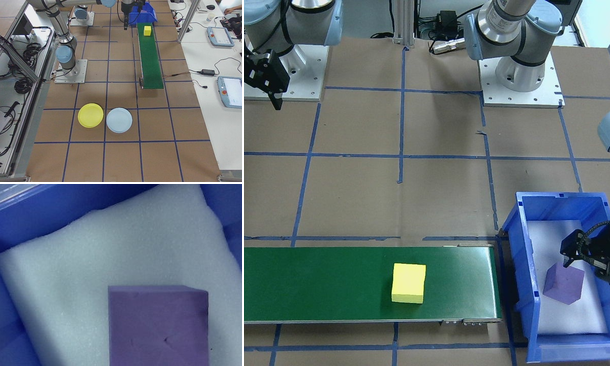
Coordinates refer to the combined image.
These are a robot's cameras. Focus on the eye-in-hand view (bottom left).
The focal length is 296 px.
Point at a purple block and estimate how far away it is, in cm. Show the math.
Position in the image: (160, 338)
Opposite edges: (109, 340), (207, 338)
Span in the image = √((207 - 109)² + (340 - 338)²) = 98 px
Physical span ≈ 5.6 cm
Depth = focal length × physical span / span in the image = 296 × 5.6 / 98 = 16.9 cm
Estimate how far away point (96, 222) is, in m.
0.23
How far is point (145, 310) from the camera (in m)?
0.17
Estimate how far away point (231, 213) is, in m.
0.20
